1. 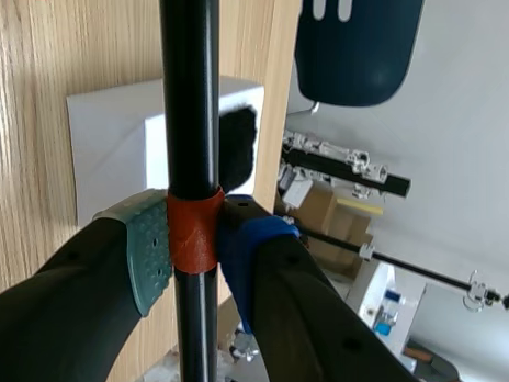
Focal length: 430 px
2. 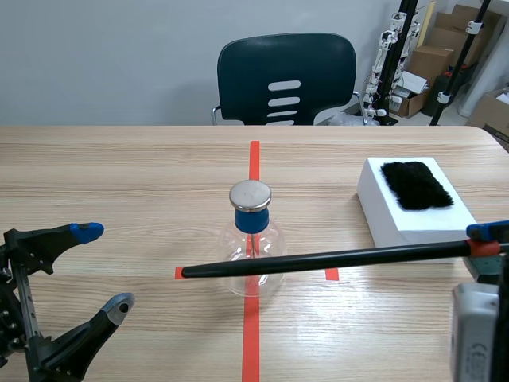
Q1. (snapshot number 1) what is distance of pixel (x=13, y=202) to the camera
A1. Roughly 294 mm.

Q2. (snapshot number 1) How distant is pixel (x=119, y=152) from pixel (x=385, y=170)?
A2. Roughly 1643 mm.

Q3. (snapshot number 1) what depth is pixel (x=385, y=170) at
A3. Roughly 1805 mm.

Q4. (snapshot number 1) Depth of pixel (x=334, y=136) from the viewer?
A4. Roughly 2068 mm.

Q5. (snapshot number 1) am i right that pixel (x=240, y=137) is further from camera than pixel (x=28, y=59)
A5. Yes.

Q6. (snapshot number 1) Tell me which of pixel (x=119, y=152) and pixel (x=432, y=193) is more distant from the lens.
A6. Pixel (x=432, y=193).

